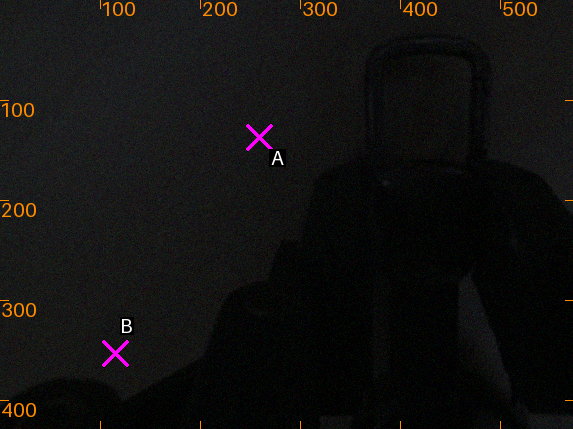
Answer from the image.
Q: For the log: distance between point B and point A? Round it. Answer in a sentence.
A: As the crow flies, point B to point A is 5 cm.
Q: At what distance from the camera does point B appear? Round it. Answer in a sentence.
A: The estimated depth of point B from the camera is 12 cm.
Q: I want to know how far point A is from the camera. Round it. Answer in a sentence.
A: The camera sees point A at a depth of 11 cm.
